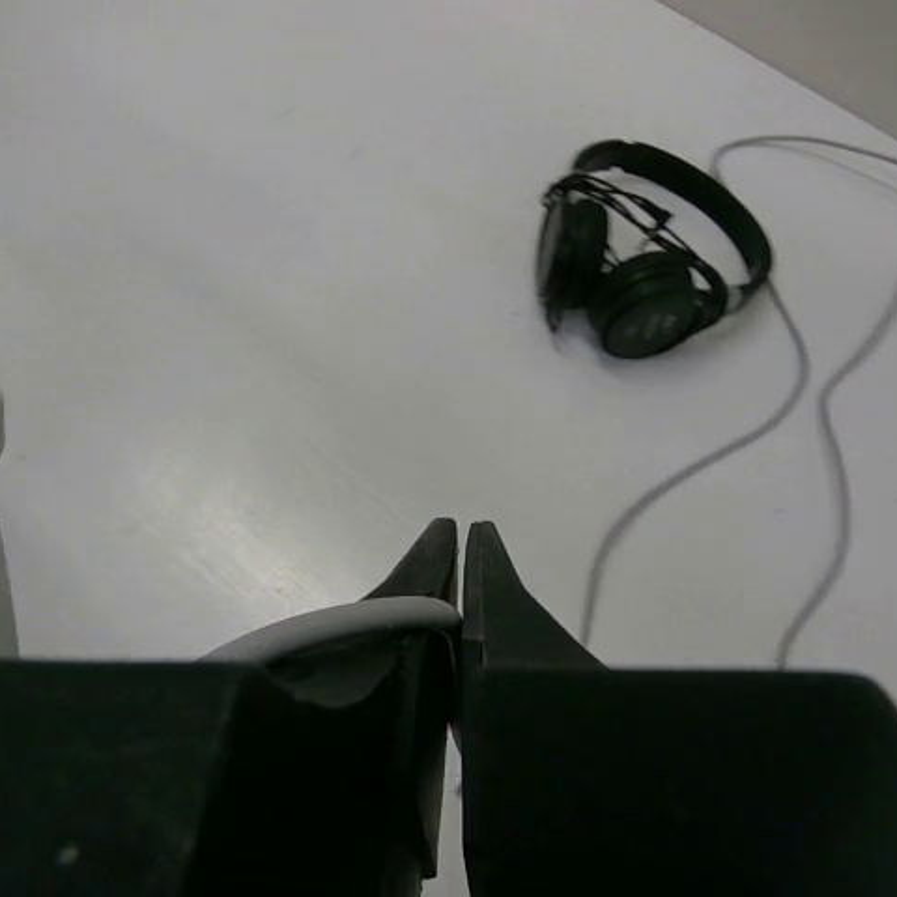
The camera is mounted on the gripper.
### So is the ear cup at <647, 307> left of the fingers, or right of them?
Right

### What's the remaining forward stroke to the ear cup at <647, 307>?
253 mm

